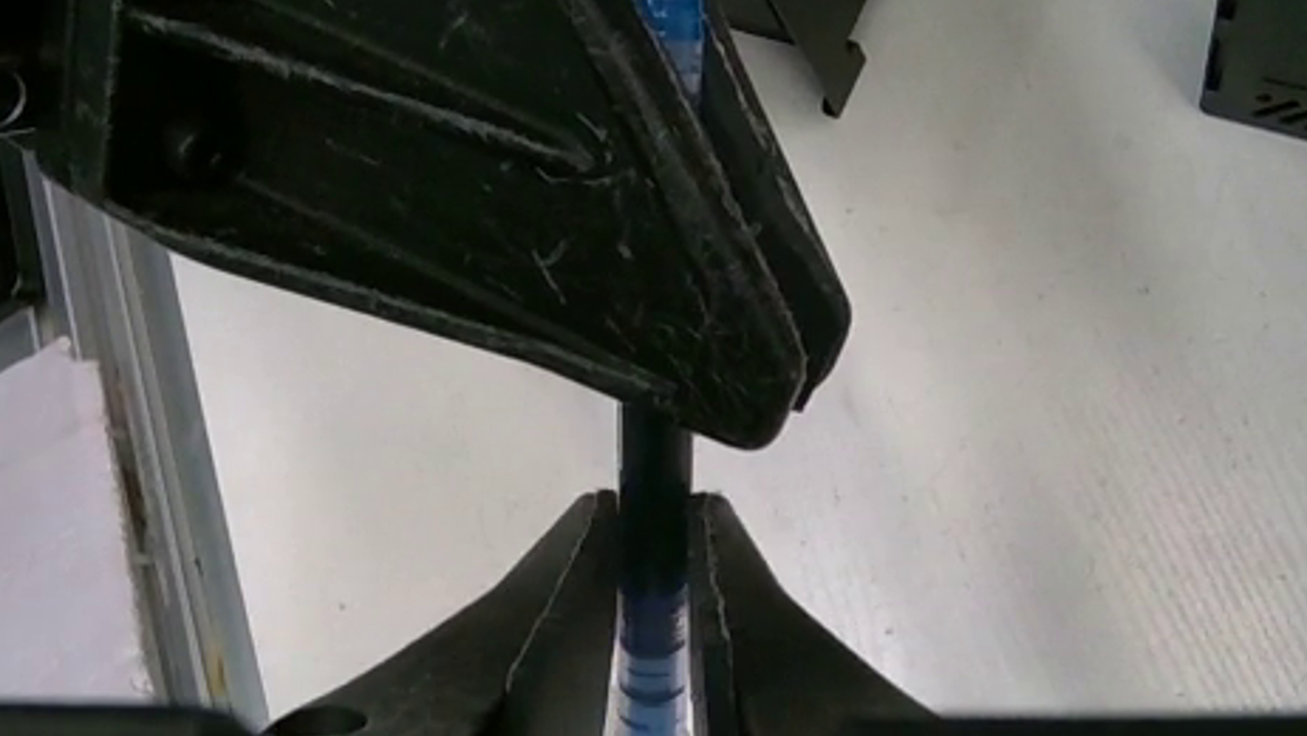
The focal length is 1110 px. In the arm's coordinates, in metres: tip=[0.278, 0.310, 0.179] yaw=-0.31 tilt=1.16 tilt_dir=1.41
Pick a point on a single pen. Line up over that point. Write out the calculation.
Single pen: pixel (649, 692)
Spot straight below the gripper: (652, 519)
Gap right in the image: about -0.005 m
Gap up in the image: about -0.023 m
Image right, in the arm's axes = (cos(yaw), sin(yaw)) = (cos(-0.31), sin(-0.31)) = (0.952, -0.305)
Image up, in the arm's axes = (-sin(yaw), cos(yaw)) = (0.305, 0.952)
Move = gap right * image right + gap up * image up = -0.005 * (0.952, -0.305) + (-0.023) * (0.305, 0.952) = (-0.012, -0.020) m
Goal = tip + move = (0.278, 0.310) + (-0.012, -0.020) = (0.266, 0.290) m
Length of the move = sqrt((-0.012)^2 + (-0.020)^2) = 0.023 m
Lined up before the move (within 0.02 m)? 0.023 >= 0.02, so no
